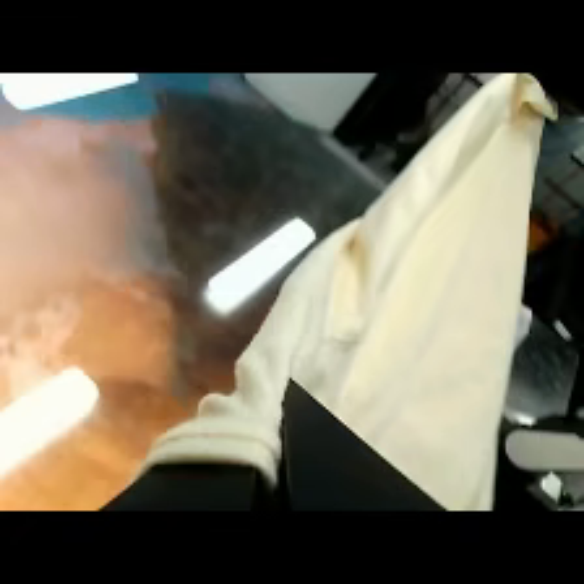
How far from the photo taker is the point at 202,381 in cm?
75.8

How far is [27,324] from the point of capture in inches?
26.69

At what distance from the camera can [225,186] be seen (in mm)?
1011

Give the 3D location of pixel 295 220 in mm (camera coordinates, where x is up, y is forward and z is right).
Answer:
(137, 1052, 40)

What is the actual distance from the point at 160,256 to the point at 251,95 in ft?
1.656

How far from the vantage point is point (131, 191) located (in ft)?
2.922

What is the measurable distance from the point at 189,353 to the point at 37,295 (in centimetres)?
18.9

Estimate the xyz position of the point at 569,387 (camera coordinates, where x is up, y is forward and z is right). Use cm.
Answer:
(-15.9, 116.3, 55.3)

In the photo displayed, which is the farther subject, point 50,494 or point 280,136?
point 280,136

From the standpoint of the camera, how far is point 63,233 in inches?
30.79

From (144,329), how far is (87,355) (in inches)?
3.35

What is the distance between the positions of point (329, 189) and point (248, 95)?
0.244 metres

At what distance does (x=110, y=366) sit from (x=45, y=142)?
352 millimetres

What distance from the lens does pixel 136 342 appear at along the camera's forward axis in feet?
2.433

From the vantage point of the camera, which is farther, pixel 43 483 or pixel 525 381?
pixel 525 381

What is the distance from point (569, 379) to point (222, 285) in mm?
720

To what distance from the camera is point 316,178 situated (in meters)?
1.159

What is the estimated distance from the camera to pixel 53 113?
2.940 feet

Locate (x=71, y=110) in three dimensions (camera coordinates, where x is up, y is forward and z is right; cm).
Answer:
(28.1, 92.0, -29.5)

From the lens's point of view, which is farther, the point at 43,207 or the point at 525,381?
the point at 525,381

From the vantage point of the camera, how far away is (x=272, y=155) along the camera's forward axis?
1.139m
